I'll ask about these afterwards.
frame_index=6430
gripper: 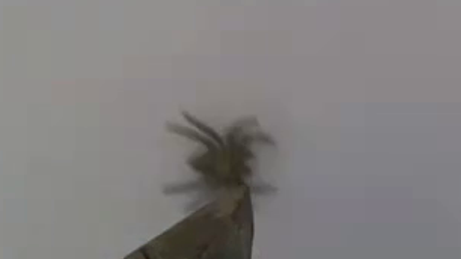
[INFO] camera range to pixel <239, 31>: 16.0 centimetres
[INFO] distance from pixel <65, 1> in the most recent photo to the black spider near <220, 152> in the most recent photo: 7.1 centimetres
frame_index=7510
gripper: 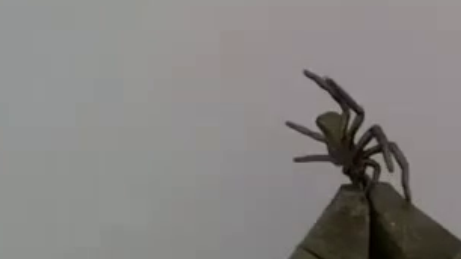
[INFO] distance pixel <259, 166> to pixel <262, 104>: 2.1 centimetres
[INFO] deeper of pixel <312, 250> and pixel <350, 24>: pixel <350, 24>
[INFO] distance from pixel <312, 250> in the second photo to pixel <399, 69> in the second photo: 10.7 centimetres
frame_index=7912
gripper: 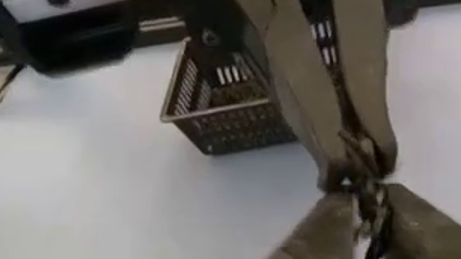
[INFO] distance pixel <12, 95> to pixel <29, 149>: 11.5 centimetres
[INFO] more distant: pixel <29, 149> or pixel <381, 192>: pixel <29, 149>
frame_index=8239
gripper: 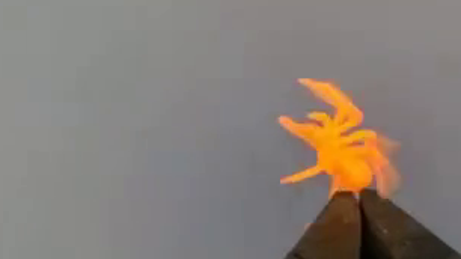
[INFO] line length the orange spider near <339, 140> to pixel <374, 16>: 3.3 centimetres
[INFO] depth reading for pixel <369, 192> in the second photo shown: 9.6 centimetres
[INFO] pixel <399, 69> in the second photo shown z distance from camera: 16.1 centimetres
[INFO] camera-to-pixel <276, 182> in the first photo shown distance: 15.4 centimetres
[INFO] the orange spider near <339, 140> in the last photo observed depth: 12.4 centimetres
